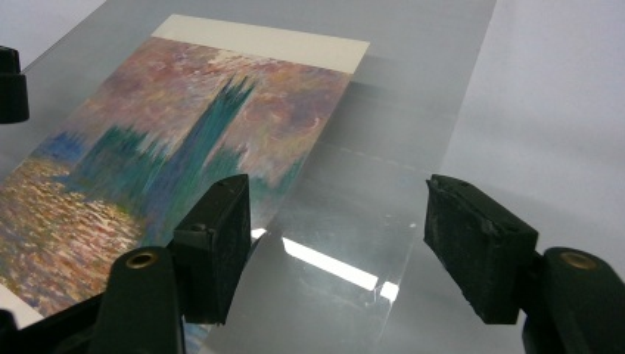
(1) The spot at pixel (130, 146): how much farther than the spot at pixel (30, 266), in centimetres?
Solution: How much farther the spot at pixel (130, 146) is than the spot at pixel (30, 266) from the camera: 2.4 cm.
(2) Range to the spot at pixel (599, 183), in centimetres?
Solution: The estimated depth of the spot at pixel (599, 183) from the camera is 12.9 cm.
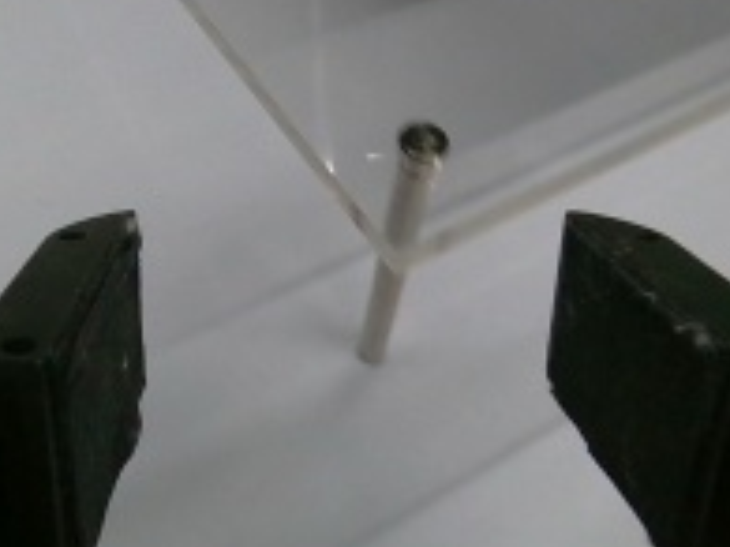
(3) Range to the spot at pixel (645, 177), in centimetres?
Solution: The estimated depth of the spot at pixel (645, 177) from the camera is 22.2 cm.
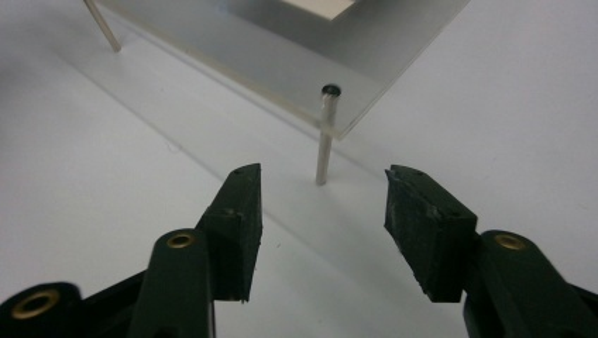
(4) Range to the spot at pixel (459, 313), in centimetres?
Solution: The estimated depth of the spot at pixel (459, 313) from the camera is 14.0 cm.
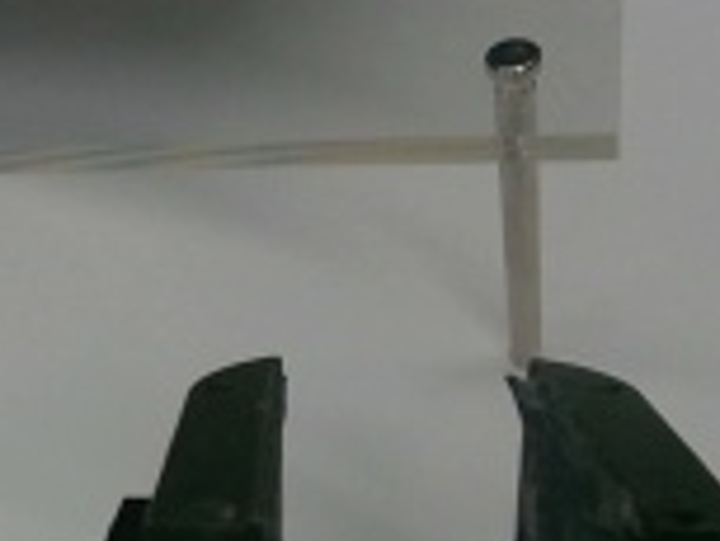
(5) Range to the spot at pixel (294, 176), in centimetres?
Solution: The estimated depth of the spot at pixel (294, 176) from the camera is 23.2 cm.
